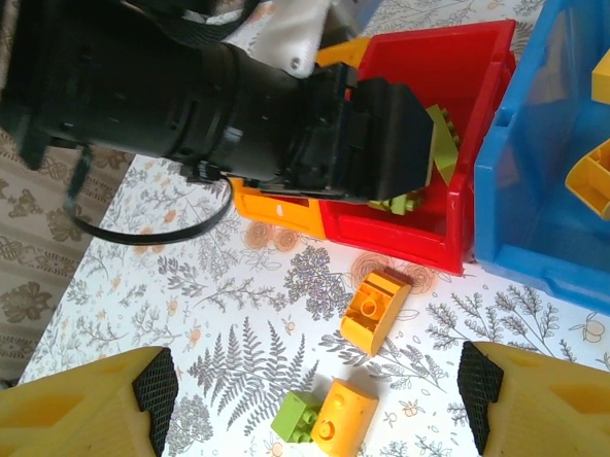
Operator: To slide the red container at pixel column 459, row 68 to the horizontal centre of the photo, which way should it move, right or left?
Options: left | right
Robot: left
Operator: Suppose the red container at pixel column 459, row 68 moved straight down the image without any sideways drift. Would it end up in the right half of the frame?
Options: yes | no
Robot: yes
